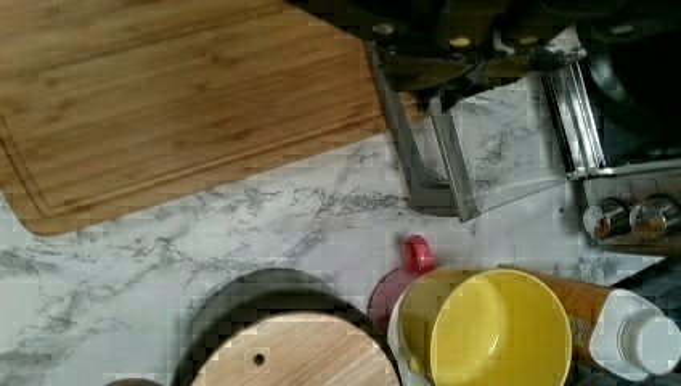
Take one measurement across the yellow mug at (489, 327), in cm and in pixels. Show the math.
Real size ≈ 12.2 cm
Edge pixels: (399, 327), (567, 327)
Size in pixels = 567 - 399 = 168 px
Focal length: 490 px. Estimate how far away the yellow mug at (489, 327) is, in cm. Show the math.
Depth = focal length * real size / size in pixels = 490 * 12.2 / 168 = 35.6 cm
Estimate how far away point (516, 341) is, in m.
0.38
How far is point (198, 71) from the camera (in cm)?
45.0
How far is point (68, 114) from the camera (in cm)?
42.6
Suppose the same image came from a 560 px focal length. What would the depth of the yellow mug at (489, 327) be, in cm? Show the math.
Depth = focal length * real size / size in pixels = 560 * 12.2 / 168 = 40.7 cm
